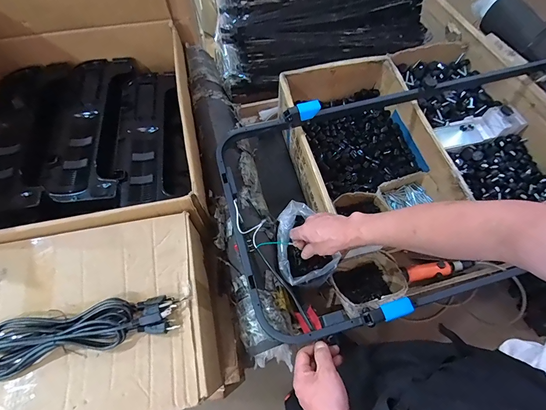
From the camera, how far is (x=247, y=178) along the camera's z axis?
71.9 centimetres

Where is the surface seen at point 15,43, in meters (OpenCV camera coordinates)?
(-0.700, -0.439, 0.840)

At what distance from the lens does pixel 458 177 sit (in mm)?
747

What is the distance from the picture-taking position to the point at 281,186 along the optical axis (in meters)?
1.037

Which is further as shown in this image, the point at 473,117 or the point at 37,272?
the point at 473,117

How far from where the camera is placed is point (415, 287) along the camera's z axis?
83.1cm

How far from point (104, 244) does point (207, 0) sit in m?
2.324

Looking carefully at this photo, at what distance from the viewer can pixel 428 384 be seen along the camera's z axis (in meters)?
0.401

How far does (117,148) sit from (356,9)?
1386 mm

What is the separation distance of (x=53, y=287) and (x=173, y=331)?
0.247 m

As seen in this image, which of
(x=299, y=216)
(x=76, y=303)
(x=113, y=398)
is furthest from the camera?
(x=299, y=216)

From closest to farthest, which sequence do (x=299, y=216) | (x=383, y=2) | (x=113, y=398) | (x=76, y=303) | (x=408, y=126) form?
1. (x=113, y=398)
2. (x=76, y=303)
3. (x=299, y=216)
4. (x=408, y=126)
5. (x=383, y=2)

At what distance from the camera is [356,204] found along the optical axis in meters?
0.866

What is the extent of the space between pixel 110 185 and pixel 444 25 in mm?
1238

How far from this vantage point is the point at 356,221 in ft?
1.876

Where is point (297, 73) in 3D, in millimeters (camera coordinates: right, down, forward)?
(72, -380, 894)

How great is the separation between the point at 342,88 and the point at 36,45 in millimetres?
897

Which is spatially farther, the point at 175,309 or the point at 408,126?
the point at 408,126

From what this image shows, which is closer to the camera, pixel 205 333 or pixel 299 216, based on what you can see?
pixel 205 333

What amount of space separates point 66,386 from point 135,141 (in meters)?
0.564

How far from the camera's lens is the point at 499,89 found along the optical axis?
0.969 metres

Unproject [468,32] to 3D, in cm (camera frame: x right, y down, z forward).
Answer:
(65.5, -57.9, 103.9)

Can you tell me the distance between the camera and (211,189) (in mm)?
715
